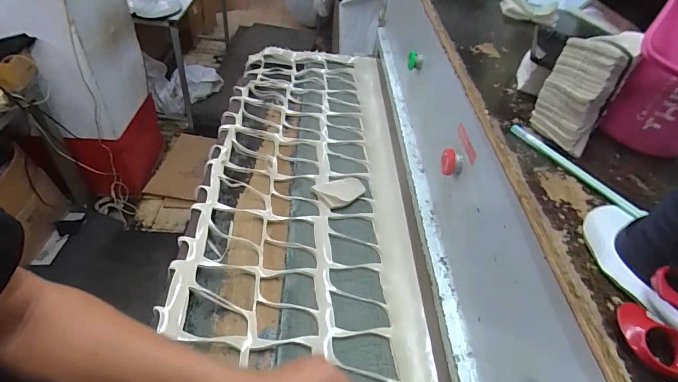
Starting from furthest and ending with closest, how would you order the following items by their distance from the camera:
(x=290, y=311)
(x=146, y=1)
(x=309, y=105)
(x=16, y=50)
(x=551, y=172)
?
(x=146, y=1)
(x=16, y=50)
(x=309, y=105)
(x=290, y=311)
(x=551, y=172)

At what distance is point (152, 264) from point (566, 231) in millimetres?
1852

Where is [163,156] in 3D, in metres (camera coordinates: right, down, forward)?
(-1.174, -0.233, 2.500)

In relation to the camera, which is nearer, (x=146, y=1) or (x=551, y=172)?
(x=551, y=172)

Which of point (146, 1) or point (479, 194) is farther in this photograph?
point (146, 1)

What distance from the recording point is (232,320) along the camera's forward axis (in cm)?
57.2

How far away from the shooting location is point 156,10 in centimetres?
214.0

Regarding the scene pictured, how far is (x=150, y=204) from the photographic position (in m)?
2.107

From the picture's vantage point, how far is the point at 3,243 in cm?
32.2

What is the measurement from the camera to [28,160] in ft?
5.796

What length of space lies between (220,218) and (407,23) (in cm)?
78.7

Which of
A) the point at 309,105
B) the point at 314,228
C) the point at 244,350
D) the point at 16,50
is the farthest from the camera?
the point at 16,50

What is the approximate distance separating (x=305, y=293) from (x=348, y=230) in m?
0.161

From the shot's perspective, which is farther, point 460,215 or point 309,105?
point 309,105

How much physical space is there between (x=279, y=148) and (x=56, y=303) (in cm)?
58.2

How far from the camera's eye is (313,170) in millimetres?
842

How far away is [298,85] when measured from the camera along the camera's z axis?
3.684 ft

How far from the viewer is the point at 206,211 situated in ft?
2.211

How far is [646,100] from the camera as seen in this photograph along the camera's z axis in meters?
0.426

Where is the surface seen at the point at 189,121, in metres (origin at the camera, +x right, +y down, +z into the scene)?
(-1.058, -0.489, 2.629)

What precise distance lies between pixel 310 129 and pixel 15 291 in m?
0.695

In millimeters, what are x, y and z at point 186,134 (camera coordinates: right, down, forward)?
(-1075, -401, 2627)

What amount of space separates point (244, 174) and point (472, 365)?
55.5 centimetres
